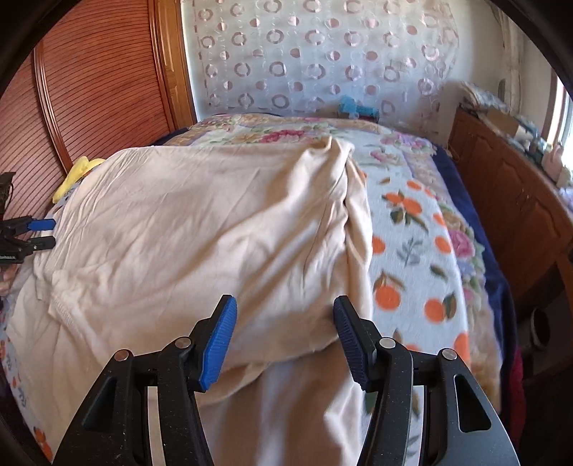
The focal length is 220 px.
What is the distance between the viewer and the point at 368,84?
4.118ft

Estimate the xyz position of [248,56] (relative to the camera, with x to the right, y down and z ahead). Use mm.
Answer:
(-297, -1508, 1290)

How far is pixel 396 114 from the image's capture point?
137.0 cm

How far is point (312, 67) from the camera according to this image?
1.274 meters

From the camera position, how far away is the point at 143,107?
82.2cm

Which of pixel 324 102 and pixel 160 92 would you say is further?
pixel 324 102

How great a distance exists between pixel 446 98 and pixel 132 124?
6.868ft

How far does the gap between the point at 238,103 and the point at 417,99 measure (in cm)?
149.8

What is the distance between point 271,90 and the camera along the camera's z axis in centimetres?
150.6

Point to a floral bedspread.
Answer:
[412, 151]

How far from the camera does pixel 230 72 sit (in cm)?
142.3

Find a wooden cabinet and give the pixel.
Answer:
(516, 201)

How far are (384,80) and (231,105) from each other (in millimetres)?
1301

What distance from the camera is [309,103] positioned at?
4.972 ft

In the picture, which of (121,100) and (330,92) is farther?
(330,92)

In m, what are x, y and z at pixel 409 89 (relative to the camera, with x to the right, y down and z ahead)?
(0.930, -1.158, 1.167)

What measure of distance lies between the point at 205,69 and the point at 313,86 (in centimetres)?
99.3

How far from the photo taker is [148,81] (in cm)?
77.3
